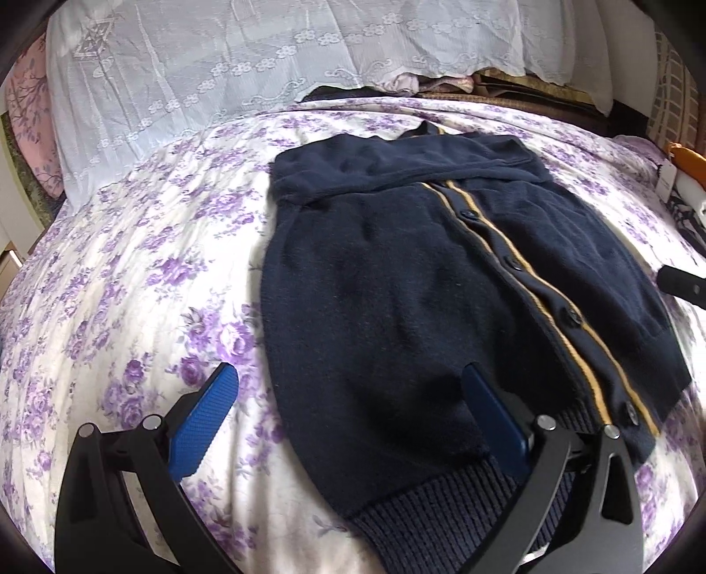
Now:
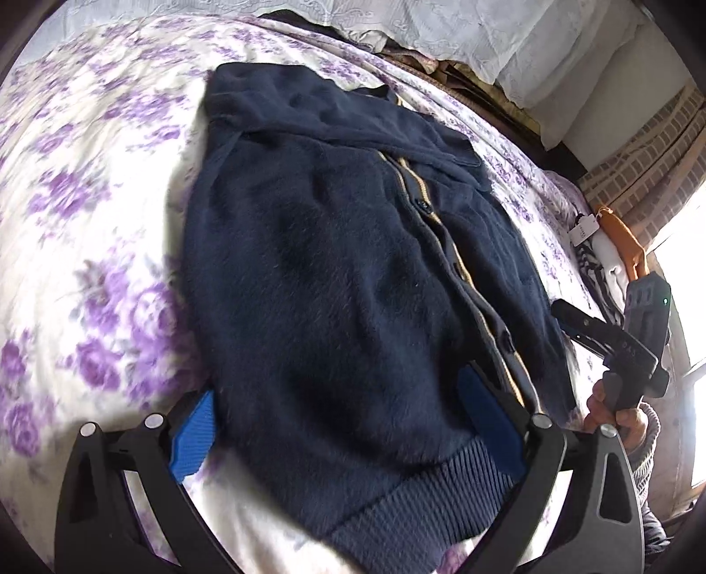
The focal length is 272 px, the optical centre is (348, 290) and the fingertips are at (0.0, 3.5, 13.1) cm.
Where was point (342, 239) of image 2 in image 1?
[385, 264]
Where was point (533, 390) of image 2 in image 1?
[612, 363]
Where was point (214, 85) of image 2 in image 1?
[274, 175]
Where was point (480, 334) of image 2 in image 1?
[532, 316]
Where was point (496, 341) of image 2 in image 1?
[554, 319]
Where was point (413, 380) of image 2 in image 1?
[457, 371]
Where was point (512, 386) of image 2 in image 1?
[578, 362]
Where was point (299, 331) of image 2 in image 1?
[351, 341]
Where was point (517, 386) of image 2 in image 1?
[585, 361]
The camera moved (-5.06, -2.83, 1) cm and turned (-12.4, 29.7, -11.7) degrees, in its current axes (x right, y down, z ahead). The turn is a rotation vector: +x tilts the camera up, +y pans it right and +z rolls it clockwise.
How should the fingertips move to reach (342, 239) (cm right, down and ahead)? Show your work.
In image 1: (385, 264)
Lens distortion: small
Corrected for the turn = (385, 264) rotated by (12.4, -29.7, 11.7) degrees = (249, 191)
Parallax in x = 249 − 342 = -93 px
Pixels from centre = 249 − 348 = -99 px
Depth = (focal length × move right − pixels from centre × move ahead) ÷ parallax = (272 × (-5.06) − (-99) × 1) ÷ (-93) = (-1376.32 − (-99)) ÷ (-93) = -1277.32 ÷ (-93) = 13.7 cm
Right of the camera = (x − centre x) × depth ÷ focal length = (342 − 348) × 13.7 ÷ 272 = -0.3 cm
Down from the camera = (y − centre y) × depth ÷ focal length = (239 − 290) × 13.7 ÷ 272 = -2.6 cm
From the fingertips = (right, down, depth) − fingertips = (-0.3, -2.6, 13.7) − (0.0, 3.5, 13.1) = (-0.3, -6.1, 0.6) cm
Is that point where the fingertips would close? no
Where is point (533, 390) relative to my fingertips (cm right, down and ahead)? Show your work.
In image 1: (612, 363)
Lens distortion: too large to triangulate
Depth ≈ 13.2 cm
Right of the camera ≈ 11.5 cm
Down from the camera ≈ 6.2 cm
From the fingertips = (right, down, depth) − fingertips = (11.5, 6.2, 13.2) − (0.0, 3.5, 13.1) = (11.5, 2.7, 0.1) cm
Is that point where the fingertips would close? no
